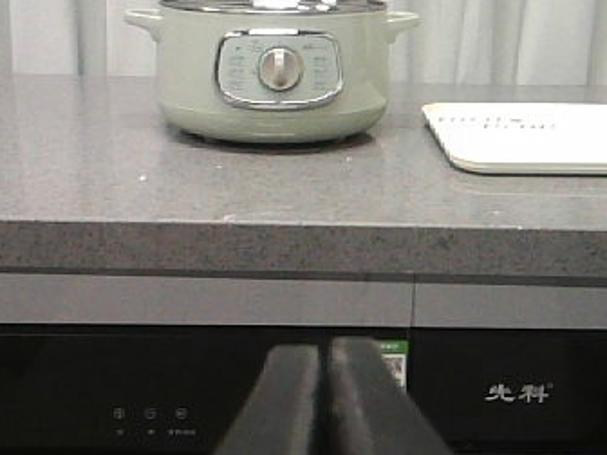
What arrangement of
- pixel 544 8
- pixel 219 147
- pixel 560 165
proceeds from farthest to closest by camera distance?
1. pixel 544 8
2. pixel 219 147
3. pixel 560 165

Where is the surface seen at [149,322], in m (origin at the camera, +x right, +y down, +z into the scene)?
(-0.119, 0.073, 0.702)

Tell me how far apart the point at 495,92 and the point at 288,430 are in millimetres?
1147

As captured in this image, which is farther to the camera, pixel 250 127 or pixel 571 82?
pixel 571 82

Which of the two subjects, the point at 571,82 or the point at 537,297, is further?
the point at 571,82

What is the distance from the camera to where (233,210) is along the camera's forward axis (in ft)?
2.28

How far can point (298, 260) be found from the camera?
67.6cm

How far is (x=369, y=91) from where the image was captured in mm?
876

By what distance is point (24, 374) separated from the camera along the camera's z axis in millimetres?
714

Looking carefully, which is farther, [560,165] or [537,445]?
[560,165]

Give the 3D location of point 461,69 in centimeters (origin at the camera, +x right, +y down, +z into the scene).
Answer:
(22.5, -22.5, 126.4)

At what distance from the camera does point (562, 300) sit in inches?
27.33

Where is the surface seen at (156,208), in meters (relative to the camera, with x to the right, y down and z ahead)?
(-0.114, -0.015, 0.697)

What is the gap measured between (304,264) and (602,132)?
429 mm

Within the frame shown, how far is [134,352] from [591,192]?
1.304 feet

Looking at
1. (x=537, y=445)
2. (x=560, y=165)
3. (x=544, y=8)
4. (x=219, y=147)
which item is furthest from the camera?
(x=544, y=8)

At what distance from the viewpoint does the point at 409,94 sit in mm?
1165

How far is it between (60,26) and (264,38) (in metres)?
0.56

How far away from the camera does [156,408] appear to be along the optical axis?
2.383ft

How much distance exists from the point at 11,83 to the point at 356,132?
0.54 metres

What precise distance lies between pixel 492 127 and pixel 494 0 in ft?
1.15

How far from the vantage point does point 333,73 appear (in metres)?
0.83

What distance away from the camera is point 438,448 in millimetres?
89
